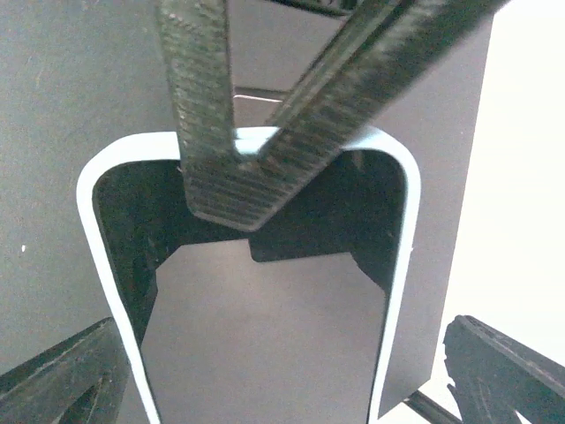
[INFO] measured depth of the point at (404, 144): 44.6 centimeters
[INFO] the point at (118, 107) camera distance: 24.2 centimeters
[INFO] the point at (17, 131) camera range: 21.2 centimeters
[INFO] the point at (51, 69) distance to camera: 21.5 centimeters
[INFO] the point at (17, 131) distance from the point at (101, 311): 14.2 centimeters
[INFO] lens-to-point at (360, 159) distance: 7.9 centimeters
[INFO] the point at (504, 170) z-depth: 52.9 centimeters
